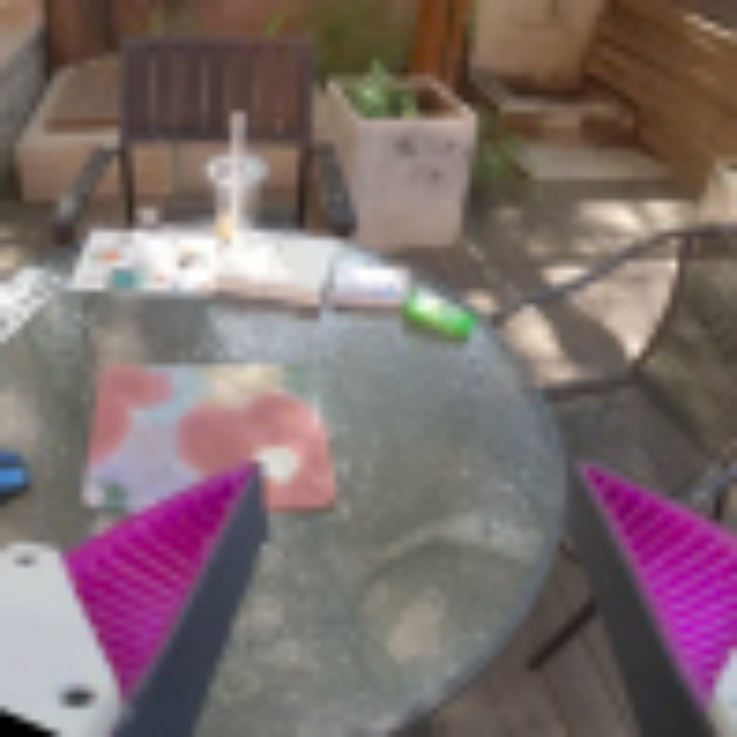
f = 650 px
Question: 200 centimeters — is the flat pink-red mat at pixel <227, 435> closer than that to the camera? Answer yes or no. Not visible? Then just say "None".
Answer: Yes.

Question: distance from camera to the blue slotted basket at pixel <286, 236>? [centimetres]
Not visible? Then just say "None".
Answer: None

Question: Give a pixel on the cup, and its distance along the optical axis in centimetres. Not visible? Then just say "None".
Answer: <234, 182>, 88.9 centimeters

